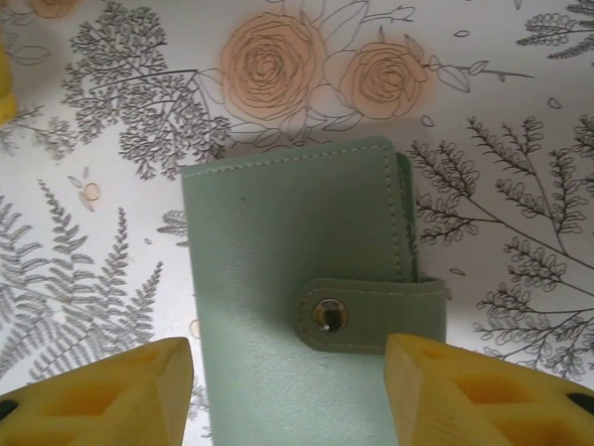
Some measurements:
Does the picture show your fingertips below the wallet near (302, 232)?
yes
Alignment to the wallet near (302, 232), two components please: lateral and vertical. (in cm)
0.5 centimeters right, 1.3 centimeters up
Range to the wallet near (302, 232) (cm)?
roughly 12.0 centimeters
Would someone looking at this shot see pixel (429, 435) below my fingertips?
yes
